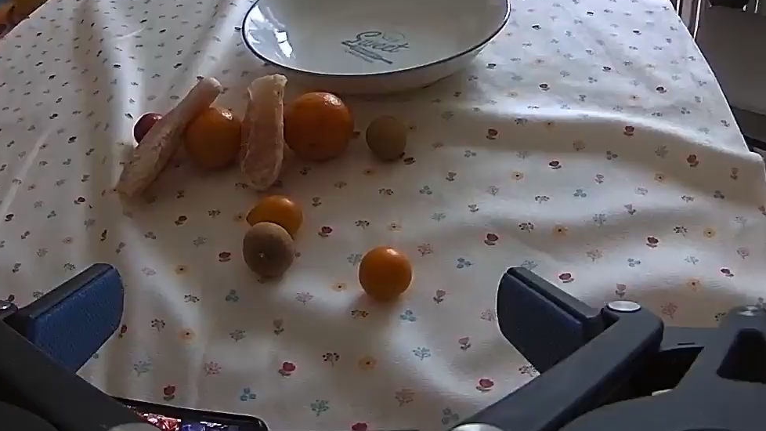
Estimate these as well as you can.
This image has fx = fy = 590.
farther of the tabletop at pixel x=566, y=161 and the white plate	the white plate
the lone kumquat/the small orange fruit at pixel x=276, y=212 closer to camera	the lone kumquat
distance camera to the small brown fruit at pixel x=384, y=135	0.35 m
